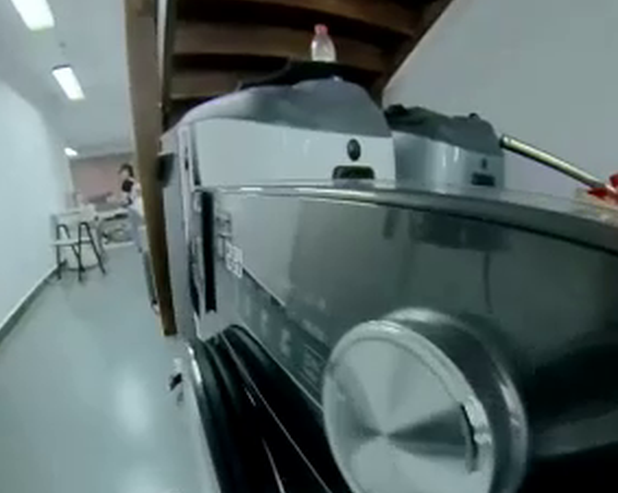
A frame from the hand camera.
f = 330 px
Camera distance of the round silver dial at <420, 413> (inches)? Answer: 2.8
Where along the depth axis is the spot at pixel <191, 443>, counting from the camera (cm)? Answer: 94.6
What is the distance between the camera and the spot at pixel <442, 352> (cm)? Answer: 6.9
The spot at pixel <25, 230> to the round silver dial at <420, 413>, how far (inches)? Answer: 133.3
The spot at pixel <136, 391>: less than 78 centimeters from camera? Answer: No.
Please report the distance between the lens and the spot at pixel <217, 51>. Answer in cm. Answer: 141.8
